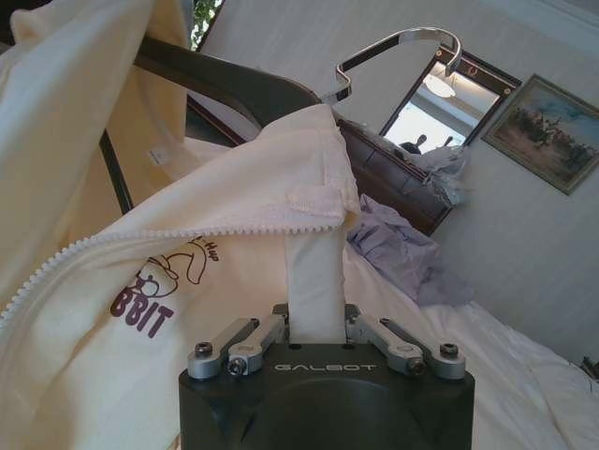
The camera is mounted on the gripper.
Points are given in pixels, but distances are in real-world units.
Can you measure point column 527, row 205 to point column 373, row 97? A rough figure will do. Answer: about 1.6 m
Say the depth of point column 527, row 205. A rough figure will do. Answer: about 2.9 m
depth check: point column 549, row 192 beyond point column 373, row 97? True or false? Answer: false
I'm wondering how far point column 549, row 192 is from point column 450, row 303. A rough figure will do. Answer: about 2.3 m
